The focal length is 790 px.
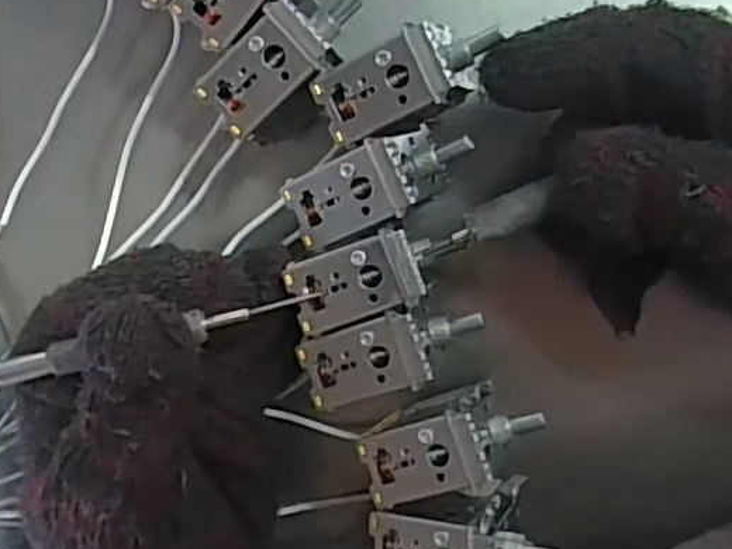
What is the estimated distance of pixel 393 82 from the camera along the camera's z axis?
221 mm

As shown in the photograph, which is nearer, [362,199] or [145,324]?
[145,324]

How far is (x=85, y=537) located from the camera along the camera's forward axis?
0.215 m

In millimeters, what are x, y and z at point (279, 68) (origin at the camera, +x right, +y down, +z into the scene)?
(-25, -60, 225)

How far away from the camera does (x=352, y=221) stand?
229 mm

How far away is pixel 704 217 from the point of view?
0.194 metres

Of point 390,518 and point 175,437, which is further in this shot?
point 390,518

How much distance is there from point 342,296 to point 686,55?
113 millimetres

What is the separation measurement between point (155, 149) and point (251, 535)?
140 millimetres

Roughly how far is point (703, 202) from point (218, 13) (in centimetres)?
14.2

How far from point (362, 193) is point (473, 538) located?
105mm

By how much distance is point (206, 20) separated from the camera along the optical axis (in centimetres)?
22.7

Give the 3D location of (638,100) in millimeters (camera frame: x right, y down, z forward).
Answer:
(72, -46, 209)

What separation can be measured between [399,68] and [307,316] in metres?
0.076

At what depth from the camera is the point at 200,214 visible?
0.292 meters

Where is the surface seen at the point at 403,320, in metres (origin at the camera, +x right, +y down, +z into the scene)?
(0.011, 0.013, 0.225)

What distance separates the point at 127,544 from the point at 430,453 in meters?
0.089

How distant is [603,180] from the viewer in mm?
203

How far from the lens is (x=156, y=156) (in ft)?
0.938

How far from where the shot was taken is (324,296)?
23.2 cm
